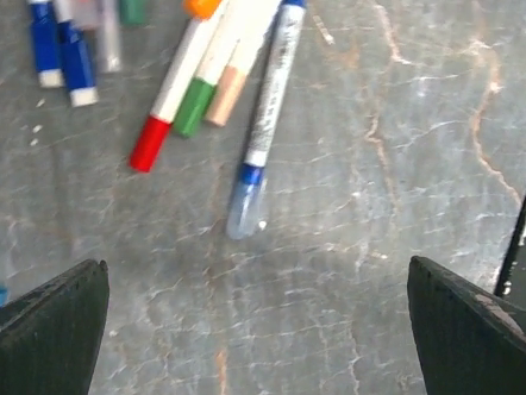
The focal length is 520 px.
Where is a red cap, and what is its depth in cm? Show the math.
Position in the image: (158, 127)
Edges: (137, 169), (160, 120)
Size in pixels = √((160 - 137)² + (169 - 120)²) = 54 px
Actual size ≈ 2.8 cm
Distance from the camera = focal length × actual size / size in pixels = 520 × 2.8 / 54 = 27.0 cm
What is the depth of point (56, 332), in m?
0.110
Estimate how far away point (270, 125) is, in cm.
27.7
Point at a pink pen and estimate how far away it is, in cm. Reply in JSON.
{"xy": [88, 14], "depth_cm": 25.1}
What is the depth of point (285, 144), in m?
0.292
